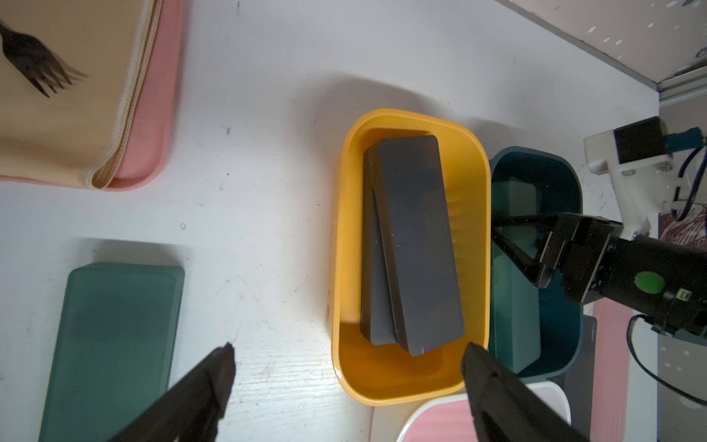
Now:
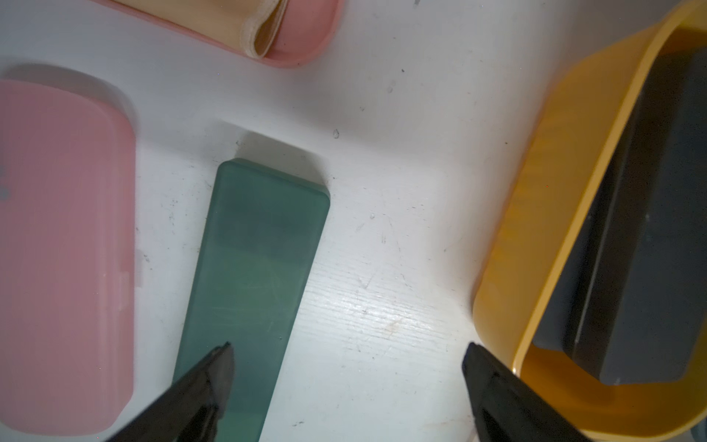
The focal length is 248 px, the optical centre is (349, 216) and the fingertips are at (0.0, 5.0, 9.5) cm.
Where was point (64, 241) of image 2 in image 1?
out of view
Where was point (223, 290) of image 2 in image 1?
[83, 383]
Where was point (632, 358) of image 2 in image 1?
[426, 330]
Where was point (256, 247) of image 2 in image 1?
[114, 333]
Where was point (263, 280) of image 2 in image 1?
[125, 361]
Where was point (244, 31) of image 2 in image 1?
[84, 175]
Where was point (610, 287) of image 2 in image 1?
[395, 285]
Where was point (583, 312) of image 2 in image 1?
[392, 308]
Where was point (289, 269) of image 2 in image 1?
[151, 345]
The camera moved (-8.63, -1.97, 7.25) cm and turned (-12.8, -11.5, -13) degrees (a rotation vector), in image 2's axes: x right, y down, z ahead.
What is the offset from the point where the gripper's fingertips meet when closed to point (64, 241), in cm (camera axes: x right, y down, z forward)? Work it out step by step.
In image 1: out of view, so can't triangulate
Estimated depth ≈ 14.7 cm
Right of the camera = (x - centre x) * depth / focal length = (64 - 349) * 14.7 / 248 = -16.9 cm
Down from the camera = (y - centre y) * depth / focal length = (241 - 216) * 14.7 / 248 = 1.5 cm
From the fingertips = (right, down, depth) - fingertips = (-16.9, 1.5, 14.7) - (0.0, 5.0, 9.5) = (-16.9, -3.5, 5.2) cm
Between the fingers? no
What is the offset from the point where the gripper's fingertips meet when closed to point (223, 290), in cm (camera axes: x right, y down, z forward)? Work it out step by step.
In image 1: (83, 383)
Lens distortion: small
Corrected for the turn = (83, 383) rotated by (12.8, 11.5, 13) degrees = (170, 251)
Shift in x = 170 - 223 = -53 px
Pixels from centre = 170 - 349 = -179 px
Depth = (focal length * move right - pixels from centre * move ahead) / shift = (248 * (-8.63) - (-179) * 7.25) / (-53) = (-2140.24 - (-1297.75)) / (-53) = -842.49 / (-53) = 15.9 cm
Right of the camera ≈ -8.1 cm
Down from the camera ≈ 4.4 cm
From the fingertips = (right, down, depth) - fingertips = (-8.1, 4.4, 15.9) - (0.0, 5.0, 9.5) = (-8.1, -0.6, 6.4) cm
Between the fingers? no
